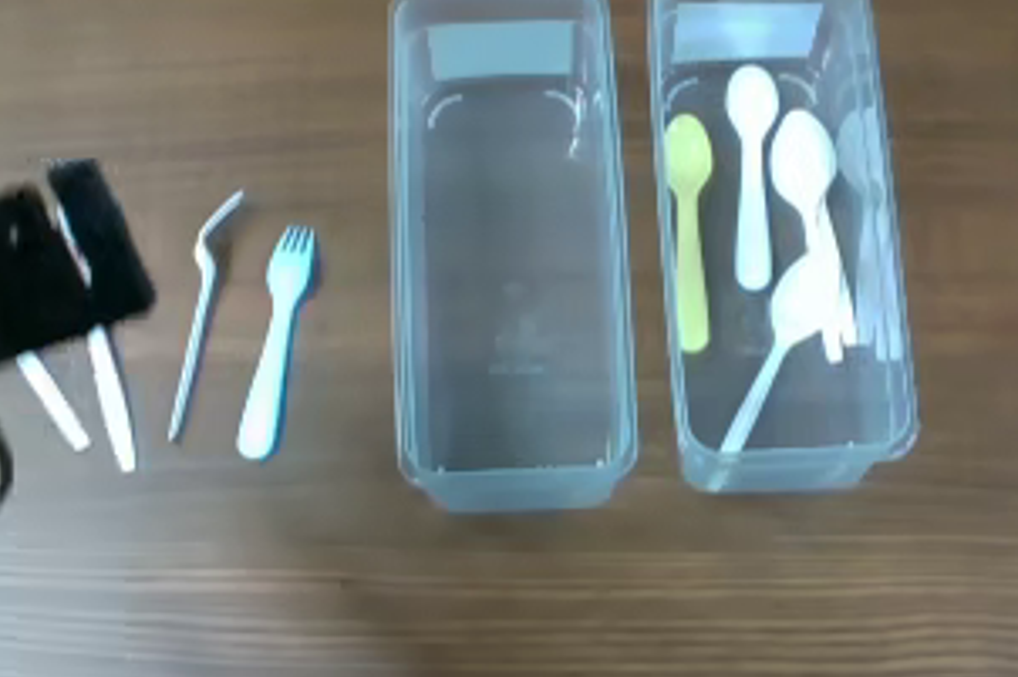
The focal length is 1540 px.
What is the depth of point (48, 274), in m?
0.604
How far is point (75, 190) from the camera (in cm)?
62.0
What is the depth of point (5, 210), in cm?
59.5
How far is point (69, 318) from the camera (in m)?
0.610
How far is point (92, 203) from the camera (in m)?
0.622
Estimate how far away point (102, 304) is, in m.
0.630
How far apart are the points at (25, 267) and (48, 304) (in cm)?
1.7
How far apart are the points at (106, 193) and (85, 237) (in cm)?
1.9
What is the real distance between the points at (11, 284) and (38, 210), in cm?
3.2
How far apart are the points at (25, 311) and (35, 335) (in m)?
0.010
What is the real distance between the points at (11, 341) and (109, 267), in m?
0.048
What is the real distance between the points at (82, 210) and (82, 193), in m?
0.007
